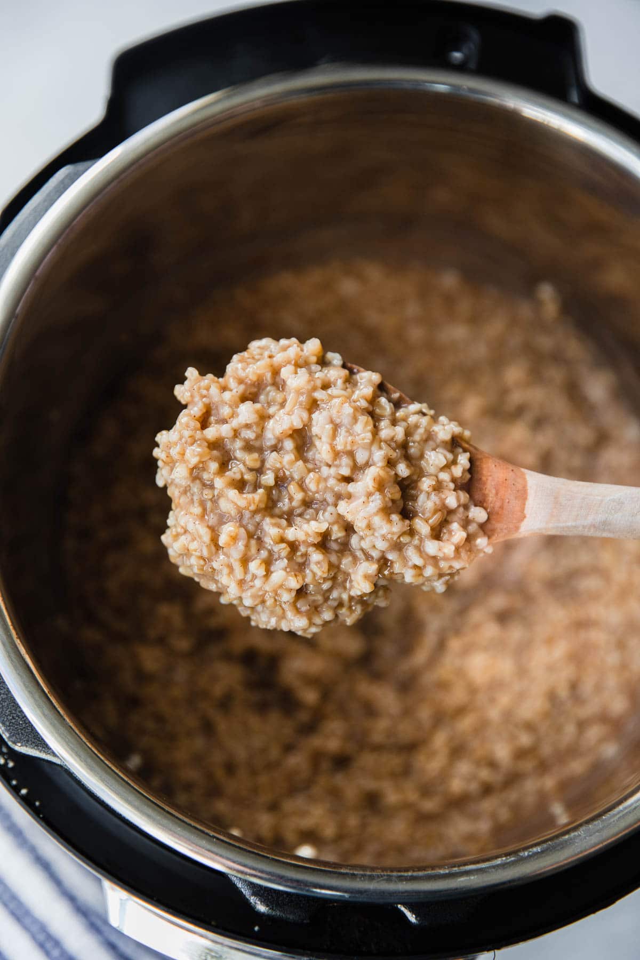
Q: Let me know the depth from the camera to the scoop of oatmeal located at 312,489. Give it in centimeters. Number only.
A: 28.0
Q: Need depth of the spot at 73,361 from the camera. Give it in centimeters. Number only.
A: 33.6
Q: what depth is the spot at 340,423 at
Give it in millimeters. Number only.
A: 278
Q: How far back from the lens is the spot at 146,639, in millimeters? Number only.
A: 352
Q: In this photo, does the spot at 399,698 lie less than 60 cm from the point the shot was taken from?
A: yep
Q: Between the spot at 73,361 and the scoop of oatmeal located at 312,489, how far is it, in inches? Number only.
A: 3.6
